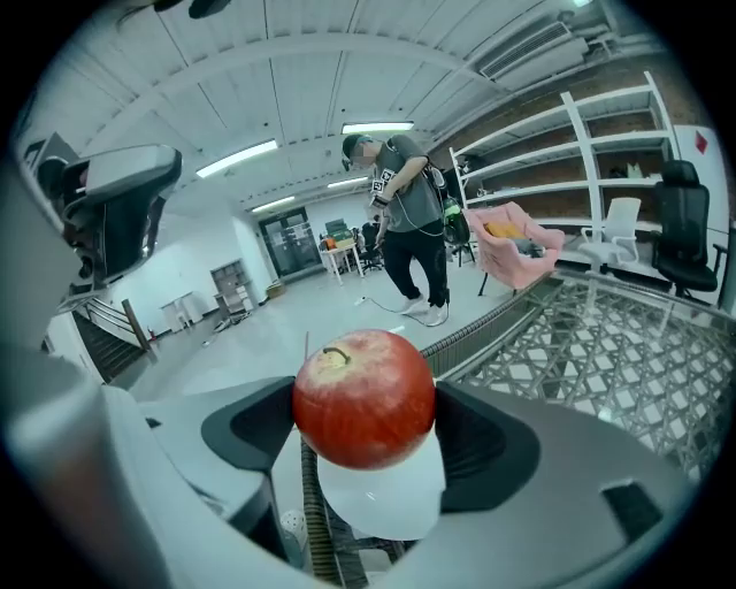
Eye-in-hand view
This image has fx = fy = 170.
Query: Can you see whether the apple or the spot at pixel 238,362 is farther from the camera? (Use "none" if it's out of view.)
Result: spot at pixel 238,362
